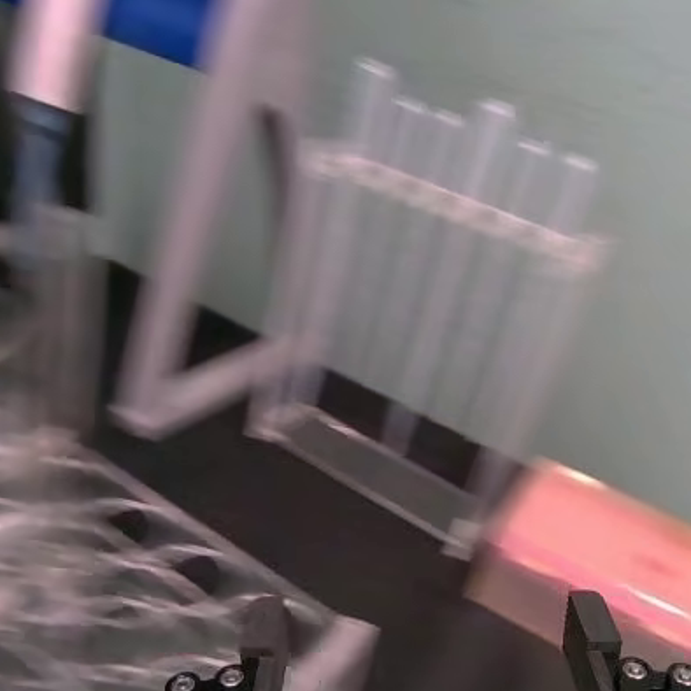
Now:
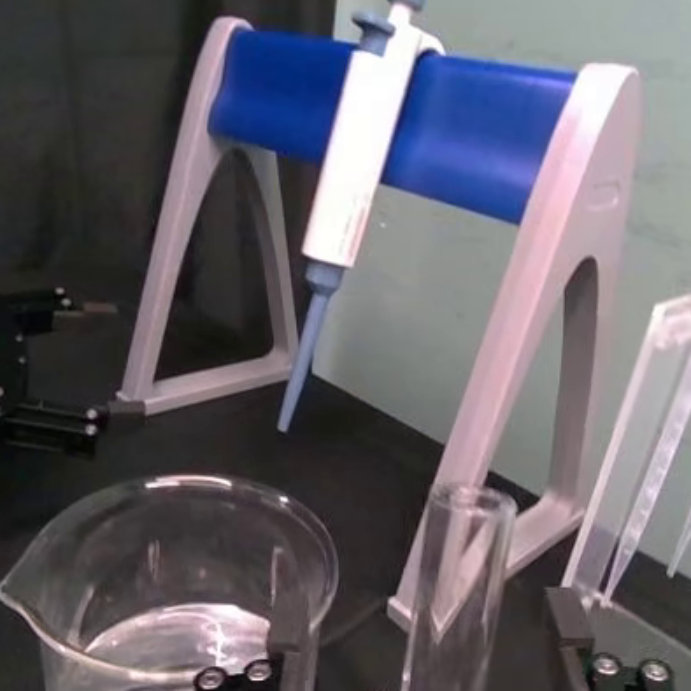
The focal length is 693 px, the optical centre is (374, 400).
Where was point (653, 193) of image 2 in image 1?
[392, 83]
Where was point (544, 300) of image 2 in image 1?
[230, 144]
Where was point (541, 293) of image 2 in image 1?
[223, 130]
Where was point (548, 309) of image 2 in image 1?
[233, 147]
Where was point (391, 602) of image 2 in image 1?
[117, 409]
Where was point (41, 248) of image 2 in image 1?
out of view
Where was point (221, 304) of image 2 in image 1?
out of view
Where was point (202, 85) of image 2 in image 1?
out of view
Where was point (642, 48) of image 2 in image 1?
out of view
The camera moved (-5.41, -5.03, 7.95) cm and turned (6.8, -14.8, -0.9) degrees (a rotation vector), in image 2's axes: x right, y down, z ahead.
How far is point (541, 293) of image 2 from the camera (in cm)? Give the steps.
In image 1: (223, 130)
Lens distortion: small
With the camera's turn undone = (223, 130) rotated by (-6.8, 14.8, 0.9) degrees = (410, 225)
Disparity in x = 410 − 541 = -131 px
Pixels from centre = 410 − 374 = 36 px
Depth = (focal length × move right − pixels from centre × move ahead) ÷ disparity = (693 × (-5.41) − 36 × 7.95) ÷ (-131) = (-3749.13 − 286.2) ÷ (-131) = -4035.33 ÷ (-131) = 30.8 cm
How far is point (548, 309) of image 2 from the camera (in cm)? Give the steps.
In image 1: (233, 147)
Lens distortion: small
With the camera's turn undone = (233, 147) rotated by (-6.8, 14.8, 0.9) degrees = (419, 240)
Disparity in x = 419 − 548 = -129 px
Pixels from centre = 419 − 374 = 45 px
Depth = (focal length × move right − pixels from centre × move ahead) ÷ disparity = (693 × (-5.41) − 45 × 7.95) ÷ (-129) = (-3749.13 − 357.75) ÷ (-129) = -4106.88 ÷ (-129) = 31.8 cm
